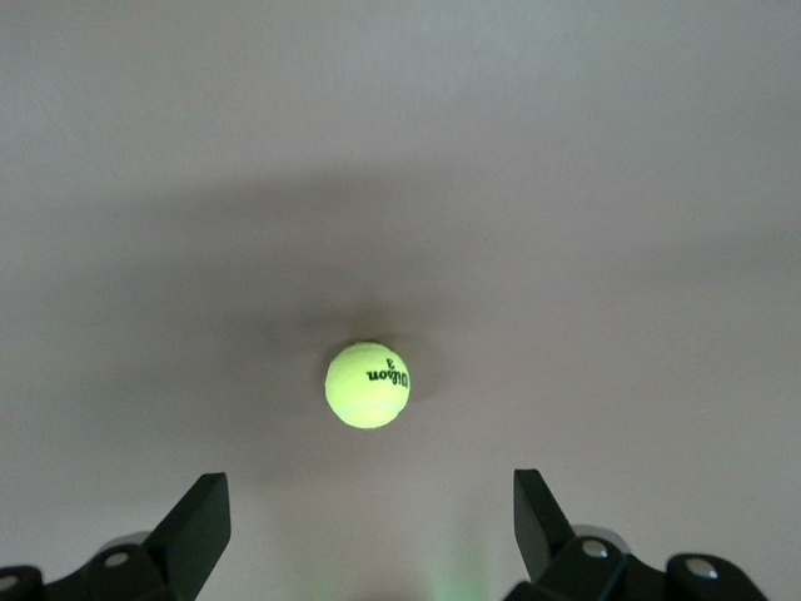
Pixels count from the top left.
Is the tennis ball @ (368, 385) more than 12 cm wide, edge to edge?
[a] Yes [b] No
[b] No
